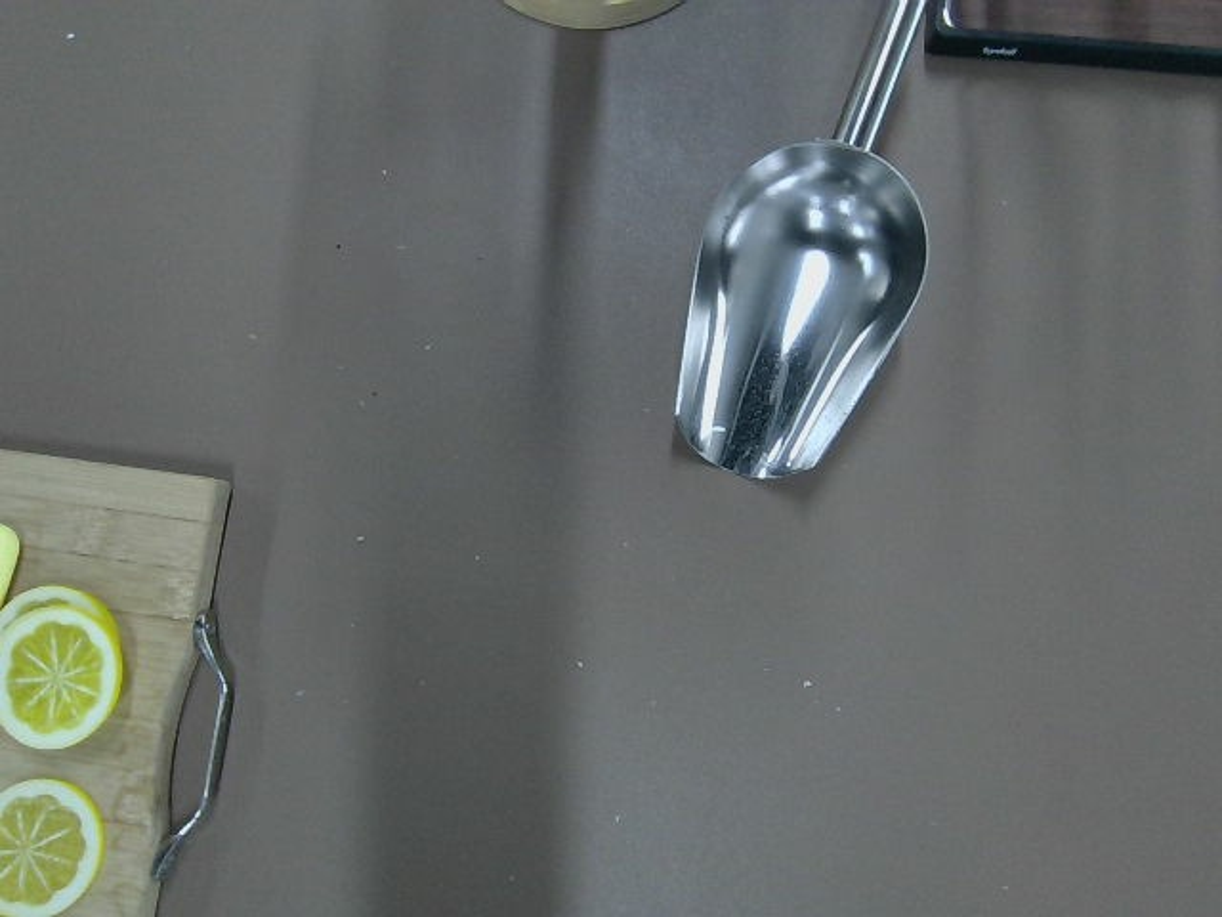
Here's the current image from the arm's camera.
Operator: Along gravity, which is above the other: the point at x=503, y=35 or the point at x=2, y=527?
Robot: point at x=2, y=527
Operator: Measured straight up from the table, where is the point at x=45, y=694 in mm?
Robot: 33
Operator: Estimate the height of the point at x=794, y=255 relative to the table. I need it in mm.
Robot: 31
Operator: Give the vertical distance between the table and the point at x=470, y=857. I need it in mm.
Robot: 0
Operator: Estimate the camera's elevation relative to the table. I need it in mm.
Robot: 413
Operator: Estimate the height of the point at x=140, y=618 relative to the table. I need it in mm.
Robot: 17
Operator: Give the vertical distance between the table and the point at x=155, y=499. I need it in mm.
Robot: 16
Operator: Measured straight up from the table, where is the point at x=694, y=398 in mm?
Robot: 19
